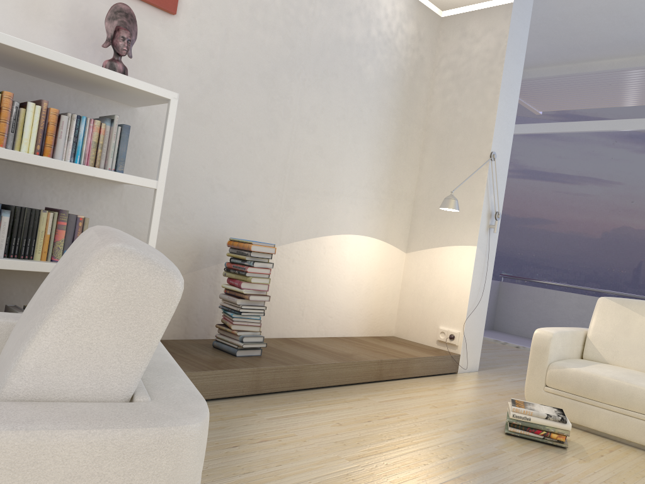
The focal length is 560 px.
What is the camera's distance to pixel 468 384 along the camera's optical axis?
4.34 metres

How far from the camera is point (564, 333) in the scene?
3.79 meters

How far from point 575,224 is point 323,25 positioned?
838cm

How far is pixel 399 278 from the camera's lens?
5175mm

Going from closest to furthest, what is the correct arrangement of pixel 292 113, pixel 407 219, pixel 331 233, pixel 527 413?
pixel 527 413
pixel 292 113
pixel 331 233
pixel 407 219

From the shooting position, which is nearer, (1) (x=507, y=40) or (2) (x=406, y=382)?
(2) (x=406, y=382)

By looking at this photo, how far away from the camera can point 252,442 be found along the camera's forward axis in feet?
7.99

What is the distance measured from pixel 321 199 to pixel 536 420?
2.18m

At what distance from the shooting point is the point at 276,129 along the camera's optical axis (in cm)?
396

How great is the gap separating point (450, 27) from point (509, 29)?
61cm

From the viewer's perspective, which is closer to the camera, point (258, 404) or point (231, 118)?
point (258, 404)

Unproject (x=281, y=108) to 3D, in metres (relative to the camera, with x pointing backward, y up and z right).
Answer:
(-3.97, 0.95, -0.29)

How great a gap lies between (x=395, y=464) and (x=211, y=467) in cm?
81

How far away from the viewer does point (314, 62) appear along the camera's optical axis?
4.15 meters

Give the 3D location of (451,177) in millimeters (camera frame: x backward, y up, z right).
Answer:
(-4965, 574, 1151)

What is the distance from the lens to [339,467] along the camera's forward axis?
7.55 ft

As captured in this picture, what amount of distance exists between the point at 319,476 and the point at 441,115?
3751mm

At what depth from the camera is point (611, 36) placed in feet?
19.6

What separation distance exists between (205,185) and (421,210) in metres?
2.28

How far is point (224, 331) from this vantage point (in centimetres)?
348

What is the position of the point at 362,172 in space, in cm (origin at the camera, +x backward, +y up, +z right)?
(-466, 58, 33)

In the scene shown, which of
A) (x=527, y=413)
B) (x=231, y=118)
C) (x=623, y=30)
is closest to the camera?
(x=527, y=413)

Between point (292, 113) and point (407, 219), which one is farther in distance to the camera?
point (407, 219)
